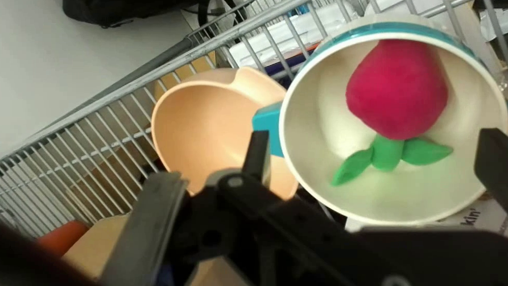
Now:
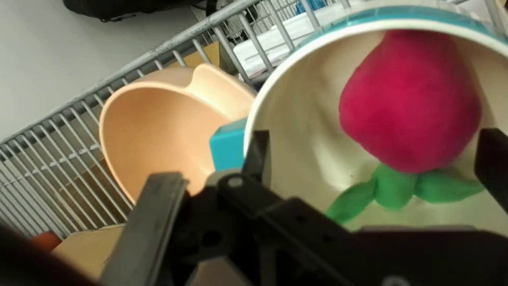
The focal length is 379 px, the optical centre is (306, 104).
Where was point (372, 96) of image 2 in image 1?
[371, 85]
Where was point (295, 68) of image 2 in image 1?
[314, 69]
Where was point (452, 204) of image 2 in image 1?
[430, 166]
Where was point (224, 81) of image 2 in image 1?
[260, 77]
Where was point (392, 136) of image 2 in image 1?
[386, 113]
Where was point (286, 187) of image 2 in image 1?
[307, 156]
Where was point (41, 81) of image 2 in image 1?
[46, 86]
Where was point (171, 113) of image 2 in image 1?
[205, 106]
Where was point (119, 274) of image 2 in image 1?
on the gripper
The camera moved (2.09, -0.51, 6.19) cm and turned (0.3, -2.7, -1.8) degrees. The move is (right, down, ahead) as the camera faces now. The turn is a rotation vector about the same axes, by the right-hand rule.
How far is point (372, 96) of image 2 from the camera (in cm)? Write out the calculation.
Same point in image 1: (371, 85)
Lens distortion: small
Without the rotation = (371, 85) rotated by (-0.3, 2.7, 1.8) degrees = (390, 89)
Parallax in x = 390 - 372 = 18 px
Pixels from centre = 390 - 306 = 84 px
Depth = (focal length * move right - pixels from centre * move ahead) / parallax = (379 * 2.09 - 84 * 6.19) / 18 = (792.11 - 519.96) / 18 = 272.15 / 18 = 15.1 cm
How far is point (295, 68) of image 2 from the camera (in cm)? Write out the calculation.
Same point in image 1: (314, 69)
Lens distortion: small
Without the rotation = (314, 69) rotated by (-0.3, 2.7, 1.8) degrees = (333, 71)
Parallax in x = 333 - 295 = 38 px
Pixels from centre = 333 - 306 = 27 px
Depth = (focal length * move right - pixels from centre * move ahead) / parallax = (379 * 2.09 - 27 * 6.19) / 38 = (792.11 - 167.13) / 38 = 624.98 / 38 = 16.4 cm
